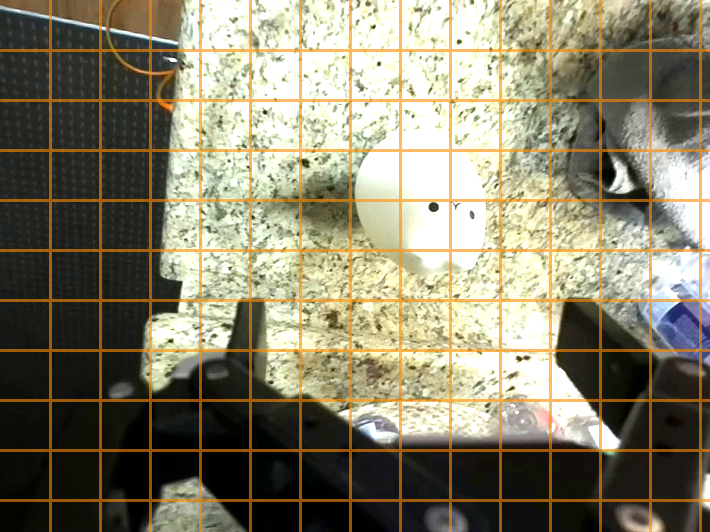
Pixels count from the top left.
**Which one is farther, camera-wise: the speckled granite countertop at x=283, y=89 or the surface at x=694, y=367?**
speckled granite countertop at x=283, y=89

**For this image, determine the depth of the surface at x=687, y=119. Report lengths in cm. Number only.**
49.9

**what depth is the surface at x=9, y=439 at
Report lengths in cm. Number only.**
207.5

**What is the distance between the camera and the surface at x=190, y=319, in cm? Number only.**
54.5

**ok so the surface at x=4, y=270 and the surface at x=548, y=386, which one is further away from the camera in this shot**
surface at x=4, y=270

